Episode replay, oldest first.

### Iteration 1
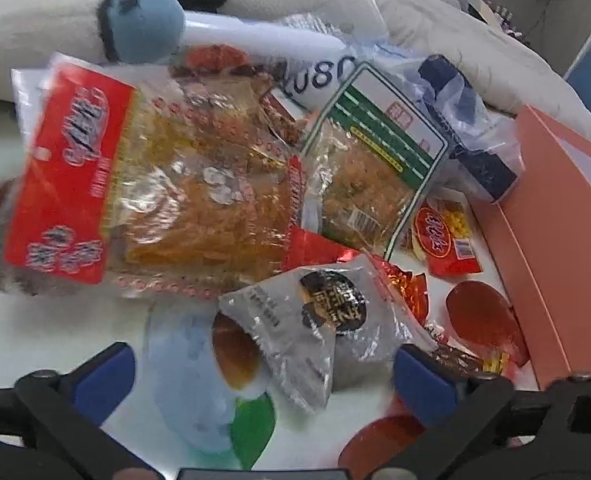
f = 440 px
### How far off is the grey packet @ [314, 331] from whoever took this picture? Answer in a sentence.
The grey packet @ [314, 331] is at a depth of 21.2cm.

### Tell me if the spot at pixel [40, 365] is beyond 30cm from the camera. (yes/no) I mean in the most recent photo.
No

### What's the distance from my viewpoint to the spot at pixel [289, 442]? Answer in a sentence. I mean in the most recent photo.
The spot at pixel [289, 442] lies at roughly 19.6cm from the camera.


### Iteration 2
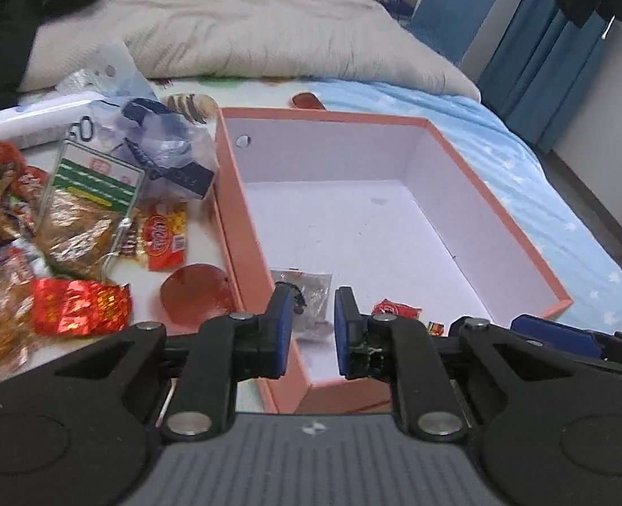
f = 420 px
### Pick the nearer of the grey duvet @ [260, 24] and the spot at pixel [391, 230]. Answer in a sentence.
Of the grey duvet @ [260, 24] and the spot at pixel [391, 230], the one in front from the camera's view is the spot at pixel [391, 230].


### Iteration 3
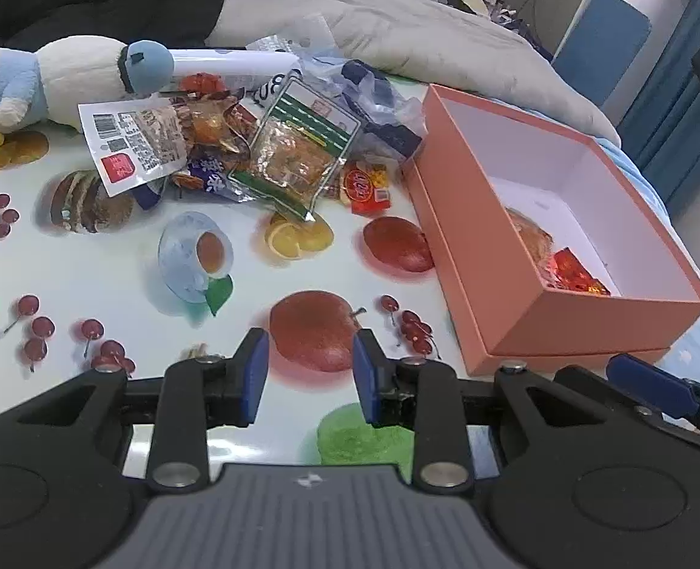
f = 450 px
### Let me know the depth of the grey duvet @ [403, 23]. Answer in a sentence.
From where the picture was taken, the grey duvet @ [403, 23] is about 82.4cm away.

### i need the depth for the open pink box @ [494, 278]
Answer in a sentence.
The camera is separated from the open pink box @ [494, 278] by 37.7cm.

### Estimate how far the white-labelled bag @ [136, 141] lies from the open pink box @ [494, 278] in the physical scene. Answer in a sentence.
The segment joining the open pink box @ [494, 278] and the white-labelled bag @ [136, 141] has a length of 34.9cm.

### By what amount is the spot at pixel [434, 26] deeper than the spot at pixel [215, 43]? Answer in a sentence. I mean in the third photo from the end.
Relative to the camera, the spot at pixel [434, 26] is deeper than the spot at pixel [215, 43] by 28.3cm.

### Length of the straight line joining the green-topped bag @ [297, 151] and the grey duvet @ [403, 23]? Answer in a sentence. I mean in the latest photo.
distance from the green-topped bag @ [297, 151] to the grey duvet @ [403, 23] is roughly 55.6cm


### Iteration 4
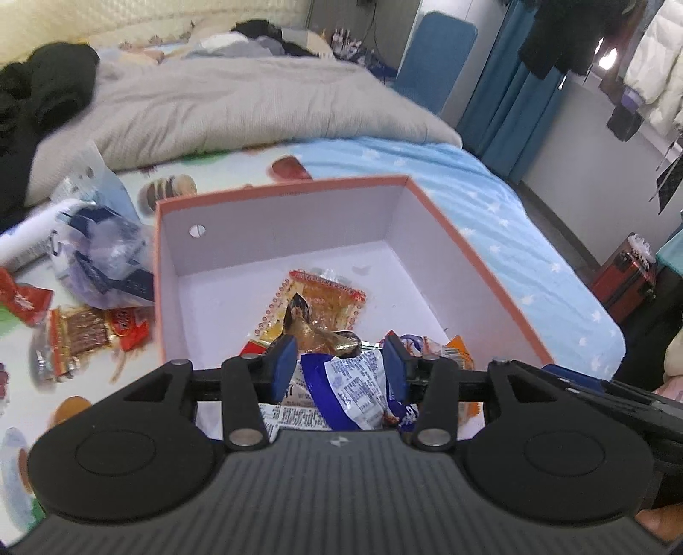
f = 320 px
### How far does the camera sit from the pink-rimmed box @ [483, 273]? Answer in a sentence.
The pink-rimmed box @ [483, 273] has a depth from the camera of 30.6cm.

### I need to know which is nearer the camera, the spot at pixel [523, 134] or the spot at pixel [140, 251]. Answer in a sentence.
The spot at pixel [523, 134] and the spot at pixel [140, 251] differ in depth, and the closer of them is the spot at pixel [140, 251].

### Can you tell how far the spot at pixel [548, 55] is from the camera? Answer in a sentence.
The depth of the spot at pixel [548, 55] is 82.6cm.

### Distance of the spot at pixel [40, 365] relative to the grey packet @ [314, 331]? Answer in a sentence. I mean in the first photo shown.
Taking depth into account, the grey packet @ [314, 331] and the spot at pixel [40, 365] are 13.4cm apart.

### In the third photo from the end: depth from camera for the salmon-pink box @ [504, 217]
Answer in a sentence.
The salmon-pink box @ [504, 217] lies at roughly 46.0cm from the camera.


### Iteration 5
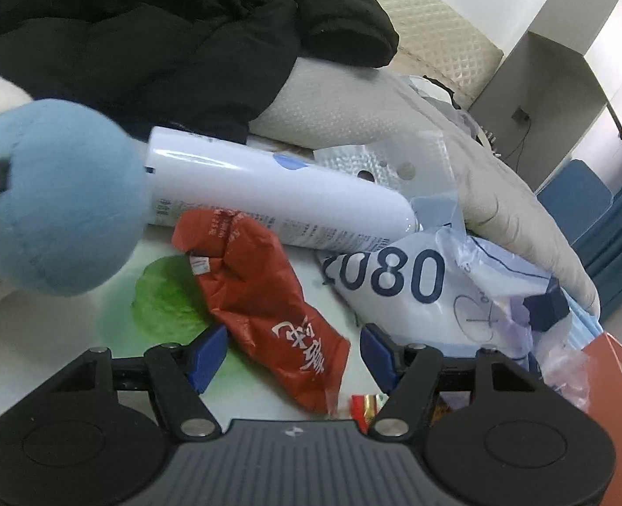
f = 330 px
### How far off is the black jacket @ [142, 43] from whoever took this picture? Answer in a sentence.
The black jacket @ [142, 43] appears at a camera distance of 19.4cm.

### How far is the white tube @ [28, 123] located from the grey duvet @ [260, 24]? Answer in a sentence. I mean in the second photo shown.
As the crow flies, the white tube @ [28, 123] to the grey duvet @ [260, 24] is 51.1cm.

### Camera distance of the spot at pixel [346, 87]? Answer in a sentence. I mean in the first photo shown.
The spot at pixel [346, 87] has a depth from the camera of 31.2cm.

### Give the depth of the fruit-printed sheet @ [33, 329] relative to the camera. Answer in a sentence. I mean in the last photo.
The depth of the fruit-printed sheet @ [33, 329] is 10.7cm.

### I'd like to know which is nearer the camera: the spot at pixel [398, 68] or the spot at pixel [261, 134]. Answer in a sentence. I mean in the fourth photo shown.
Of the spot at pixel [398, 68] and the spot at pixel [261, 134], the shallower in depth is the spot at pixel [261, 134].

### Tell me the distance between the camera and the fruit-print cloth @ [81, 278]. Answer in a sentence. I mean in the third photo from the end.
From where the picture was taken, the fruit-print cloth @ [81, 278] is about 32.7cm away.

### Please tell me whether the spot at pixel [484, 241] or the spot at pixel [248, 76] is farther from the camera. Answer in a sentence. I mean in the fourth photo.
Given the spot at pixel [484, 241] and the spot at pixel [248, 76], the farther one from the lens is the spot at pixel [248, 76].

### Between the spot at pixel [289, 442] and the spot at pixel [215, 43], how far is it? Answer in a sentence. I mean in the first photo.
distance from the spot at pixel [215, 43] to the spot at pixel [289, 442] is roughly 32.7cm

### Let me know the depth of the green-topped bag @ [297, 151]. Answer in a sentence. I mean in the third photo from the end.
Seen from the camera, the green-topped bag @ [297, 151] lies at a depth of 47.0cm.

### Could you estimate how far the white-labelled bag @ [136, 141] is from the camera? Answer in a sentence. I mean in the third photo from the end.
From the lens, the white-labelled bag @ [136, 141] is about 37.9cm away.

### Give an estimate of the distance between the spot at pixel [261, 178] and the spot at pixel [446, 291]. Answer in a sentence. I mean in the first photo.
The spot at pixel [261, 178] and the spot at pixel [446, 291] are 16.9cm apart.

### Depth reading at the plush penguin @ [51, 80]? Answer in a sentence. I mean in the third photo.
Looking through the camera, the plush penguin @ [51, 80] is about 35.3cm away.

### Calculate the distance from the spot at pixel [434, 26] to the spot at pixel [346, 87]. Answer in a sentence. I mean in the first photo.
The estimated distance from the spot at pixel [346, 87] to the spot at pixel [434, 26] is 45.6cm.

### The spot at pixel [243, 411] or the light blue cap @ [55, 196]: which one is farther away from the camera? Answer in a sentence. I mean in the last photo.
Between the light blue cap @ [55, 196] and the spot at pixel [243, 411], the one that lies farther from the camera is the spot at pixel [243, 411].

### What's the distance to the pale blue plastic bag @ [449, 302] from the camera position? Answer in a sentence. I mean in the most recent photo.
Seen from the camera, the pale blue plastic bag @ [449, 302] lies at a depth of 18.1cm.

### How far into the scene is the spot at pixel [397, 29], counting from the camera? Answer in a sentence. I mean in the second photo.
From where the picture was taken, the spot at pixel [397, 29] is about 98.6cm away.

